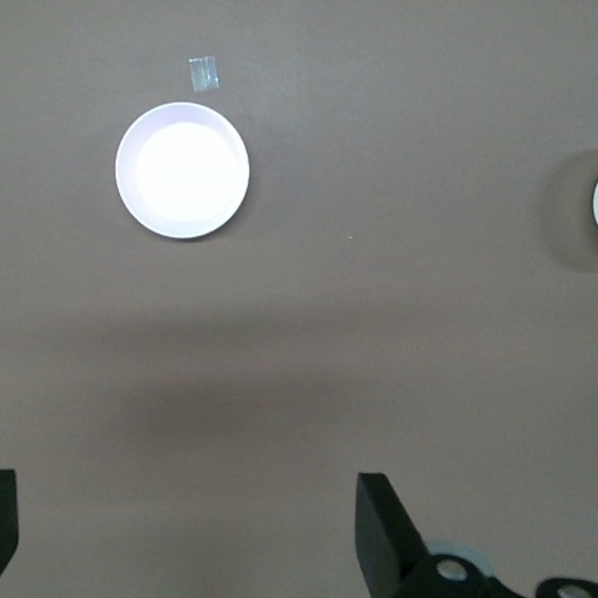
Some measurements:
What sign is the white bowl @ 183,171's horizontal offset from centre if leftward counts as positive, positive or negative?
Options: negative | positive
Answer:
positive
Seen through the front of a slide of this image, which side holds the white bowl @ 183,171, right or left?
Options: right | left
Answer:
left
